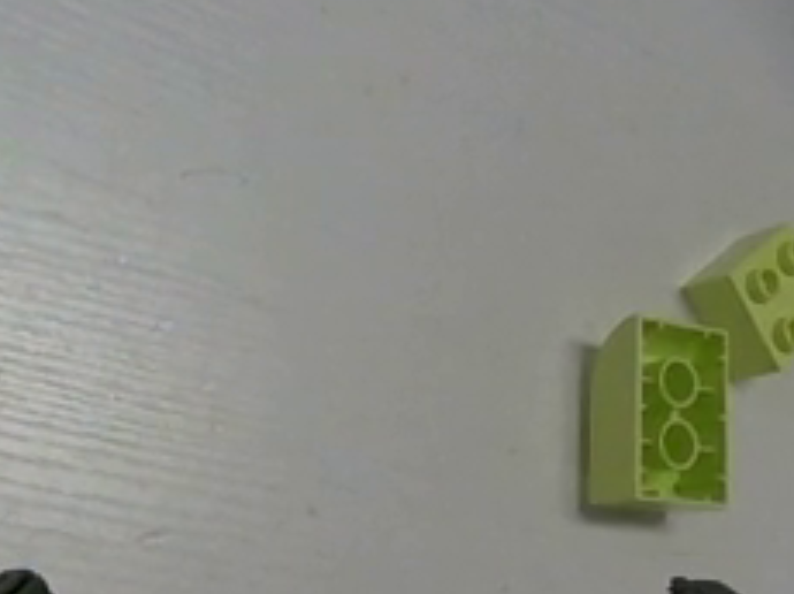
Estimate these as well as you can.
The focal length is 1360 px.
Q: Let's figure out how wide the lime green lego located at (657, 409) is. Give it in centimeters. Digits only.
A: 3.8
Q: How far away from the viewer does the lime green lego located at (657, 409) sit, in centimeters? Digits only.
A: 35.1
